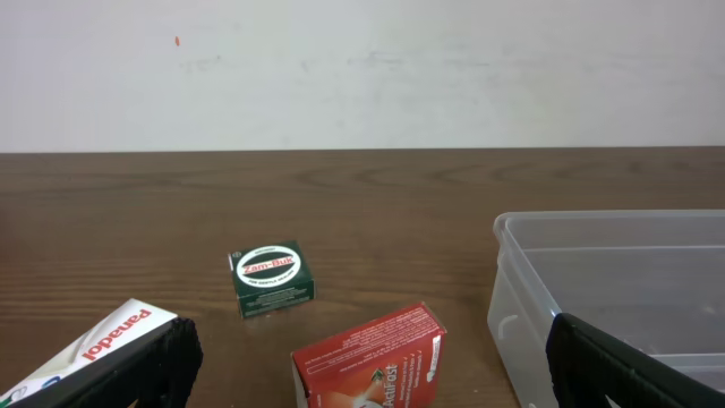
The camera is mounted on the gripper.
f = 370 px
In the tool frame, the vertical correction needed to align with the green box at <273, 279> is 0.123 metres down.
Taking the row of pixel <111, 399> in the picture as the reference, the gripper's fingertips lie above it.
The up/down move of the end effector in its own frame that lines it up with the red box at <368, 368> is 0.092 metres down.
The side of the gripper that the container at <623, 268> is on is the right.
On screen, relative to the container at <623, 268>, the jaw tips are lower.
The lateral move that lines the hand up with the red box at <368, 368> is 0.002 metres to the right.
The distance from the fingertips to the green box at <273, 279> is 0.234 metres.
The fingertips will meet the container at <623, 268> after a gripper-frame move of 0.213 metres to the right, 0.107 metres down and 0.177 metres forward.
